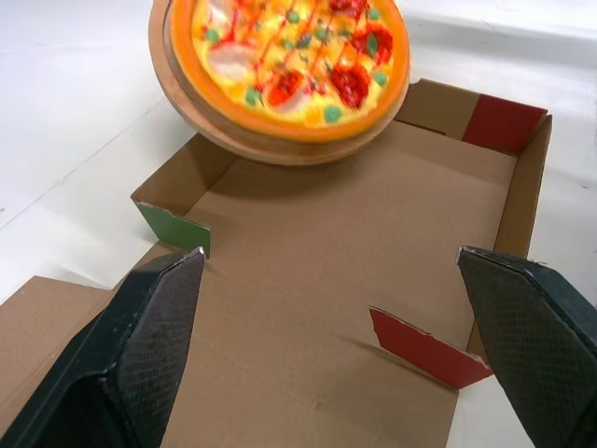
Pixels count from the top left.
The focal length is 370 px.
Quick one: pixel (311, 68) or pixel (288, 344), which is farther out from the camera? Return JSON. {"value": "pixel (311, 68)"}
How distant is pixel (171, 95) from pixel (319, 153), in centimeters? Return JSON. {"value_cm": 9.9}
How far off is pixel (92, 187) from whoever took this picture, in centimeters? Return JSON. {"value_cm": 29.2}
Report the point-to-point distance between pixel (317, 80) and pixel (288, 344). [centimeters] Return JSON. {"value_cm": 16.9}
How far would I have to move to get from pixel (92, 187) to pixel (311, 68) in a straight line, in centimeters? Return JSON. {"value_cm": 19.4}
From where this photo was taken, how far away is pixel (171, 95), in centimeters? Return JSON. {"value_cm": 22.7}
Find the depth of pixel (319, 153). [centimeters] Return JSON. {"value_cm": 23.4}
